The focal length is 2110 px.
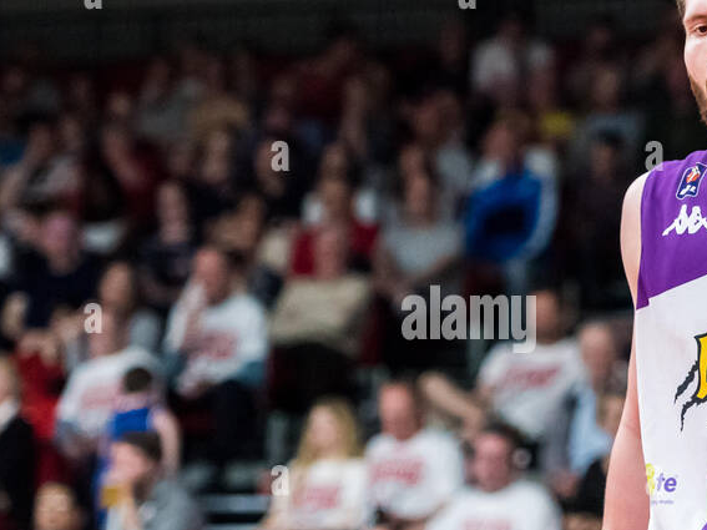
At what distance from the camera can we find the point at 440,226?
9.05 meters

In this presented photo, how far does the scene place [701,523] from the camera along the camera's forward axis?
2.96 m

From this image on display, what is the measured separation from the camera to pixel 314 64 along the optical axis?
455 inches

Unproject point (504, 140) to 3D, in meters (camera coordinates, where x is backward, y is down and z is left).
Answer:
(-8.99, -0.53, -0.64)

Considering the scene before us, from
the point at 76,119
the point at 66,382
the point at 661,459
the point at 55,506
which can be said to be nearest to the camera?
the point at 661,459

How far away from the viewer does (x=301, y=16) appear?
1333cm

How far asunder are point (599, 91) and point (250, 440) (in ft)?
8.35

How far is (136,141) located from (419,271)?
274 cm

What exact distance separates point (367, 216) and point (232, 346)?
3.54 ft

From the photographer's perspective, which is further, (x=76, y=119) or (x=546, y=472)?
(x=76, y=119)

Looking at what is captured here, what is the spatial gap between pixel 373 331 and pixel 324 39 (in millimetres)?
4107

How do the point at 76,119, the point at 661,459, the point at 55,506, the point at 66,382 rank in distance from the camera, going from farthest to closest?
the point at 76,119 > the point at 66,382 > the point at 55,506 > the point at 661,459

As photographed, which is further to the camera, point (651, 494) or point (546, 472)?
point (546, 472)

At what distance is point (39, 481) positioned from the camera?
808 cm

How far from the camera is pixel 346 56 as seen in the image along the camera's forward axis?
37.4 feet

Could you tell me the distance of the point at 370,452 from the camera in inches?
297

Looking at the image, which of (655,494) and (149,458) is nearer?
(655,494)

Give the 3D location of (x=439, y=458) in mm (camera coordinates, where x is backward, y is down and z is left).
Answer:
(-7449, 685, -304)

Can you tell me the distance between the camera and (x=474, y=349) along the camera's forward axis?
910 centimetres

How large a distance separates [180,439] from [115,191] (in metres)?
2.11

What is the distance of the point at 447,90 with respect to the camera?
10457mm

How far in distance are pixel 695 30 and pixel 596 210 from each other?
607 centimetres

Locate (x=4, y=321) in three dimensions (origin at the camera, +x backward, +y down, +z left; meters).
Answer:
(-9.11, 0.24, 1.49)
